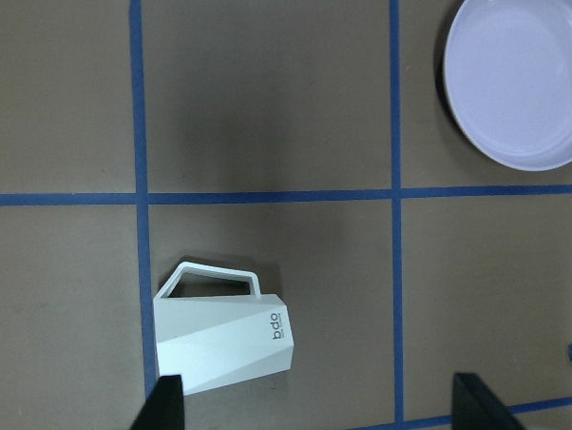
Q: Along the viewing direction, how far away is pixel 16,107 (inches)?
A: 14.1 in
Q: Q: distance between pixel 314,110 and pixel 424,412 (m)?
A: 0.325 m
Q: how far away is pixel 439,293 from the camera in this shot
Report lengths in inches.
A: 17.6 in
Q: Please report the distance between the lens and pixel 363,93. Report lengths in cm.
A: 41.9 cm
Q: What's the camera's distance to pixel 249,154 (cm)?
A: 40.0 cm
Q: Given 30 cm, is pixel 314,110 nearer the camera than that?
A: no
